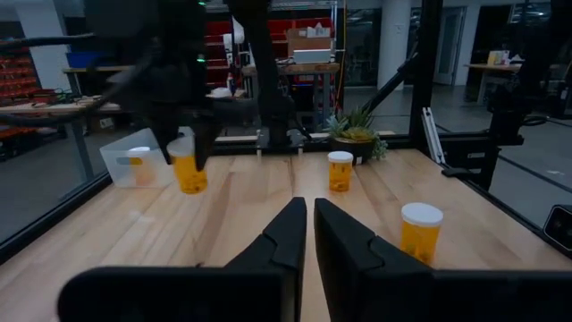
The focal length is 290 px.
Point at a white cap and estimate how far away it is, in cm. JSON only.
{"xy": [422, 215], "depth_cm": 33.7}
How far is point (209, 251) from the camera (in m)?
0.390
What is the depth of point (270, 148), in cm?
74.2
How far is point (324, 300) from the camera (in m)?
0.309
